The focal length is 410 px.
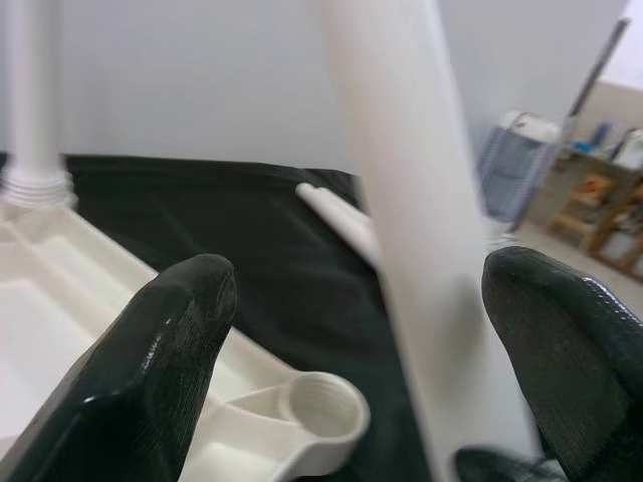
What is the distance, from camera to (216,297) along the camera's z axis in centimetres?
8.5

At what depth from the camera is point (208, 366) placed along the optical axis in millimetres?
83

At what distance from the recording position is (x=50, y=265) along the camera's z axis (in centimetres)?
32.6

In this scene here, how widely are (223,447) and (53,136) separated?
282 mm

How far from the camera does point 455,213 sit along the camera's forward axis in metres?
0.113

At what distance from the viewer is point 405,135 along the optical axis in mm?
119

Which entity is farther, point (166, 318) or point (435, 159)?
point (435, 159)

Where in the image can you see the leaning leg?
(402, 201)

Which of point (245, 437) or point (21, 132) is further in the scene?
point (21, 132)

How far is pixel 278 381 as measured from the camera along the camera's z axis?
0.916ft

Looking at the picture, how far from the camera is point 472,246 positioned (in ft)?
0.361

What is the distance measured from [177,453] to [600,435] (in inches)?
2.61

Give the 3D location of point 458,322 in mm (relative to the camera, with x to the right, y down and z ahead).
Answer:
(34, 21, 104)

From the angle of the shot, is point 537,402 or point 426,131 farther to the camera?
point 426,131

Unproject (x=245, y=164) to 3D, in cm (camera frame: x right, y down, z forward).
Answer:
(-14.6, -14.2, 76.5)

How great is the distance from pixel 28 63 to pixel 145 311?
13.72 inches

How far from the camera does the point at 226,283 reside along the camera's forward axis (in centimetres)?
9.2

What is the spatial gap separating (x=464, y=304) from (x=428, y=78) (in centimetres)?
6.7
